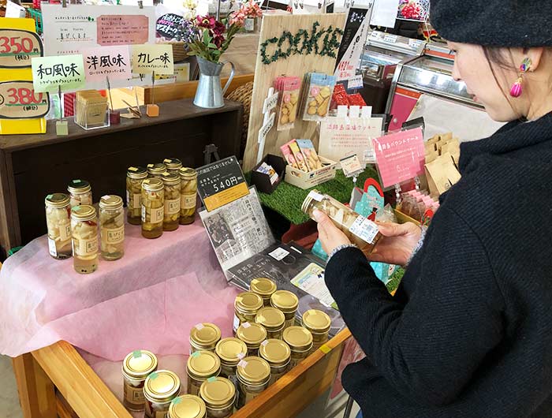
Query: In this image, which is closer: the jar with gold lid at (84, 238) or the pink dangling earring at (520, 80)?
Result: I'd say the pink dangling earring.
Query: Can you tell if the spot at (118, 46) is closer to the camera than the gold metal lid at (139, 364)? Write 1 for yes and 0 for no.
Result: 0
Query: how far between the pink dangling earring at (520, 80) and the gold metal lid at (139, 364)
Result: It's about 80.6 centimeters.
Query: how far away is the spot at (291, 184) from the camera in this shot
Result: I'd say 185.6 centimeters.
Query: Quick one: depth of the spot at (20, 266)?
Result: I'd say 141.5 centimeters.
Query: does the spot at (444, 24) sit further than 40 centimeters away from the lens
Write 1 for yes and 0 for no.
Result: 1
